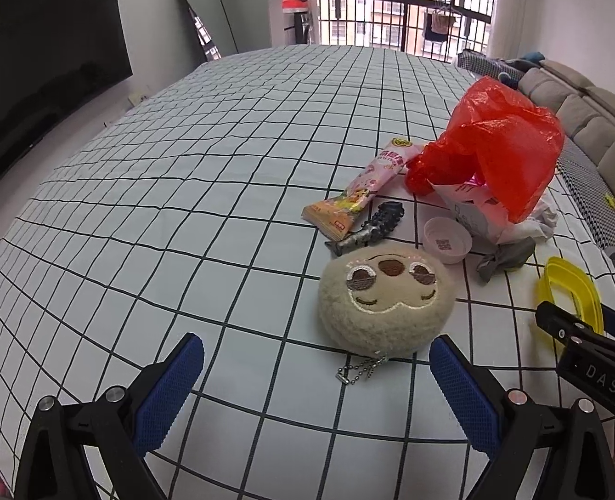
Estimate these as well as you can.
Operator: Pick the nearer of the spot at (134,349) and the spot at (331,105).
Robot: spot at (134,349)
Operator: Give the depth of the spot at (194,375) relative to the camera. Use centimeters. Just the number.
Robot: 10.1
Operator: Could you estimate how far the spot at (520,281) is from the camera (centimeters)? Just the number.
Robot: 17.5
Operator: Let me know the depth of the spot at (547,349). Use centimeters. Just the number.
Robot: 13.6
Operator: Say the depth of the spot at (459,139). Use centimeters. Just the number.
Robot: 12.0
